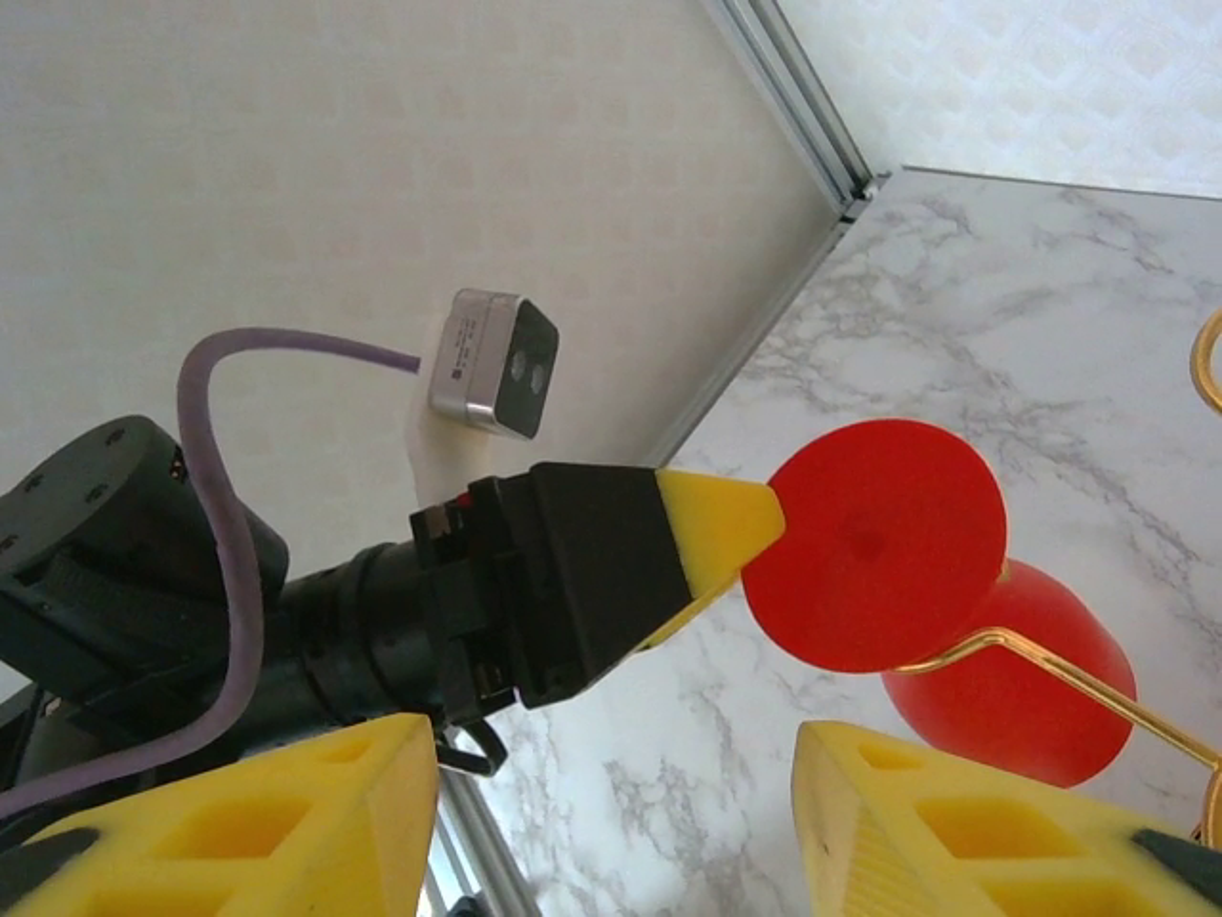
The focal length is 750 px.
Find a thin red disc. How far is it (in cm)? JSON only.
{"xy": [875, 574], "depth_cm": 20.4}
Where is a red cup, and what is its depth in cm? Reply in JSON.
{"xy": [990, 707], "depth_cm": 25.5}
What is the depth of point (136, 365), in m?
0.527
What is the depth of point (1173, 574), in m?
0.421
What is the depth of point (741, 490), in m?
0.208
